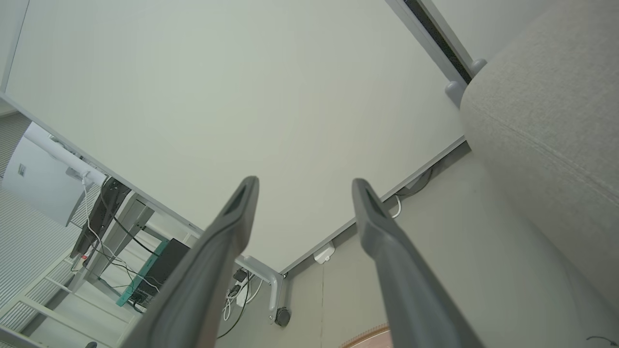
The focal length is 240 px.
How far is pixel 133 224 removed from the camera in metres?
1.098

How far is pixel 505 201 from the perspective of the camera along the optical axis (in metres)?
0.562

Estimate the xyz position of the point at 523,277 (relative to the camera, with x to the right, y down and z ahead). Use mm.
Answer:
(423, 204, 442)

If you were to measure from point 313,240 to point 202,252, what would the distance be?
2.966 feet

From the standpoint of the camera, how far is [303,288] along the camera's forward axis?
38.01 inches

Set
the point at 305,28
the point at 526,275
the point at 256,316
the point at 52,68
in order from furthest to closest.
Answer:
1. the point at 256,316
2. the point at 52,68
3. the point at 305,28
4. the point at 526,275

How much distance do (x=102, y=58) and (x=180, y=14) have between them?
27.1 cm

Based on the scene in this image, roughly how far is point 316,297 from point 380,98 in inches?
28.67

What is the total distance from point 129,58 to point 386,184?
2.794 feet

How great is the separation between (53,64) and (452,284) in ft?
4.025

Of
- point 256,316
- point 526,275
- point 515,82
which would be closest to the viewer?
point 515,82

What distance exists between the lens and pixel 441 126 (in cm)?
69.4

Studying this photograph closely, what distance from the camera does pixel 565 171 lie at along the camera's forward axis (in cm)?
21.0

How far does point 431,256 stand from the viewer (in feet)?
2.046

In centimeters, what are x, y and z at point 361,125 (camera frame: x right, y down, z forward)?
(16.0, -14.1, 70.2)

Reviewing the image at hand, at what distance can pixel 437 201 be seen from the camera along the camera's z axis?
0.725 meters

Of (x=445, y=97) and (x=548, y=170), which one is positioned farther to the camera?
(x=445, y=97)

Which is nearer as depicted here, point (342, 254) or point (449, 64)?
point (449, 64)

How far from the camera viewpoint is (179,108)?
697 mm

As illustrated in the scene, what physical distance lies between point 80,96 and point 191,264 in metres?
0.944

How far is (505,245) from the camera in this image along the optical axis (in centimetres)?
50.4

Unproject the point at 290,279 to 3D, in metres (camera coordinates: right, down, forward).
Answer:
(-0.075, 0.489, 1.082)

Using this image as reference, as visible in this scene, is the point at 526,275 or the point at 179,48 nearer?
the point at 526,275
